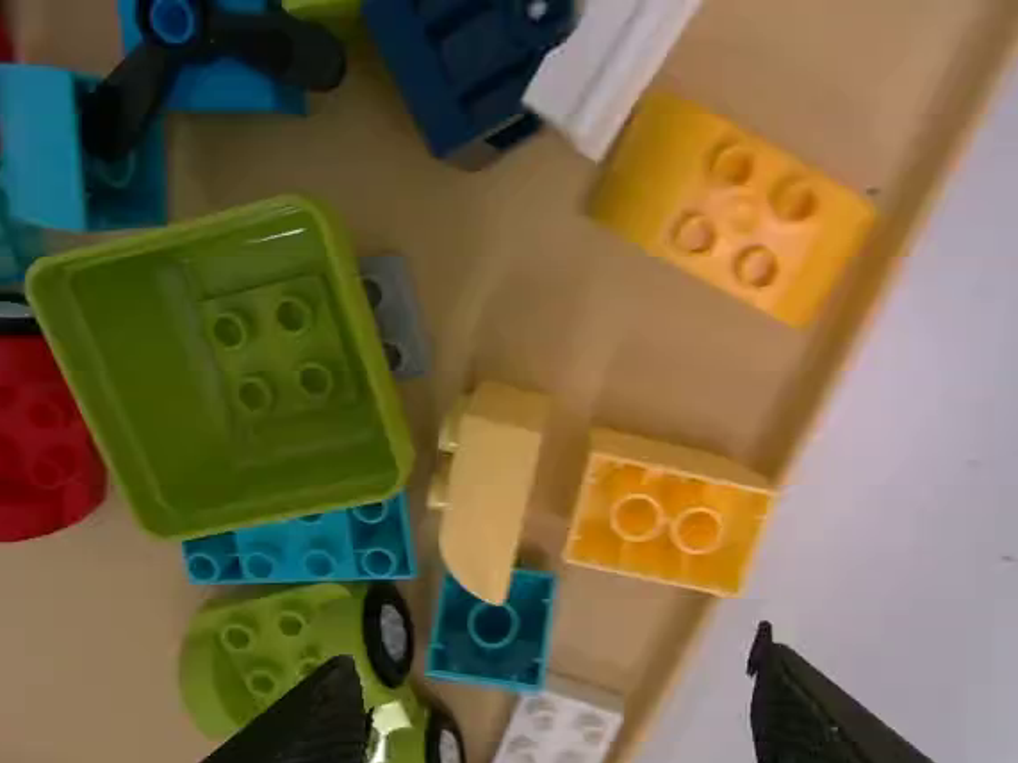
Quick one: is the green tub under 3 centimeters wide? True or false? false
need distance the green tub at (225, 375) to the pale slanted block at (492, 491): About 7.0 centimeters.
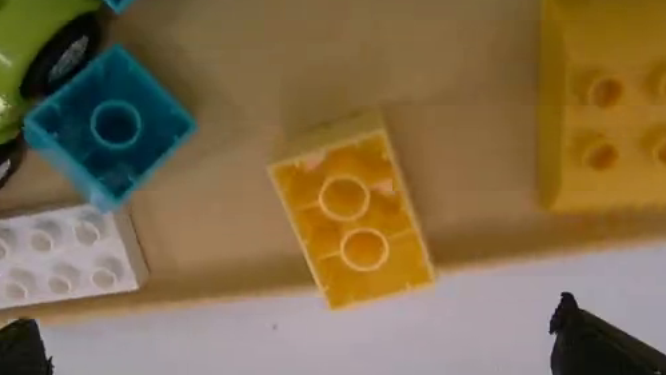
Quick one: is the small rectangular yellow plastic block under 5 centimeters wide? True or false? true
